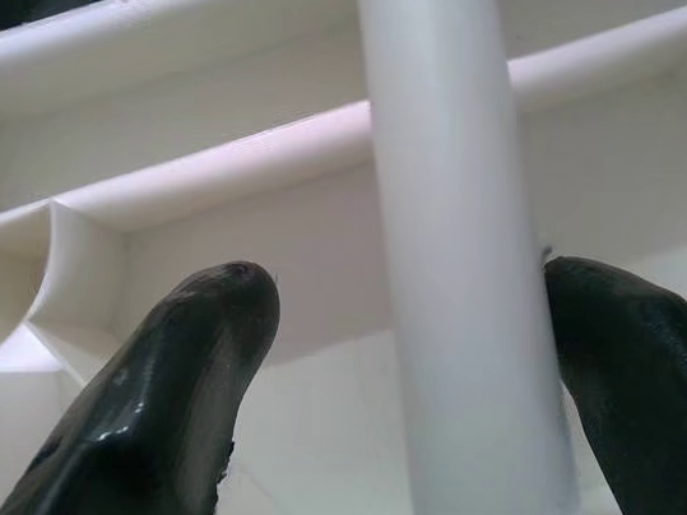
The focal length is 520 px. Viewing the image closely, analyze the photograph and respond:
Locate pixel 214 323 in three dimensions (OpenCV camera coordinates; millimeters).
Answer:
(-18, 9, 72)

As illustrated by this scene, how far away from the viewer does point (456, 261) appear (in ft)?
0.266

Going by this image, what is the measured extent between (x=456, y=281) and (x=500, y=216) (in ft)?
0.042

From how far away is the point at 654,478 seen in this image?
6.5cm

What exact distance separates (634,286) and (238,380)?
0.061 meters

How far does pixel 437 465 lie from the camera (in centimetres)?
7.8

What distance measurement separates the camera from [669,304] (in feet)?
0.224

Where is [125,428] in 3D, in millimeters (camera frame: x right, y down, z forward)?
(-24, 19, 58)

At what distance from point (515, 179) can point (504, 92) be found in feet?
0.050

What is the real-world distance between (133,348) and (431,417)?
0.045 m

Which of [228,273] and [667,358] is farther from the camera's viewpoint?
[228,273]

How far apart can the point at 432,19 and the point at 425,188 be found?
0.091 ft

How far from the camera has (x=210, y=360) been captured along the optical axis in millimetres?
68

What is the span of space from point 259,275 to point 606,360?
57mm

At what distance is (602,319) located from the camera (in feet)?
0.245

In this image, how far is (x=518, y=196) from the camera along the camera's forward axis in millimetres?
85

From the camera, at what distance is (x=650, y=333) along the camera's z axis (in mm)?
66

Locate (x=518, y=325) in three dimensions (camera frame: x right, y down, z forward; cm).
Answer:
(2.7, 1.1, 7.9)

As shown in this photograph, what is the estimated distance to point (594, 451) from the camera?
7.9 cm
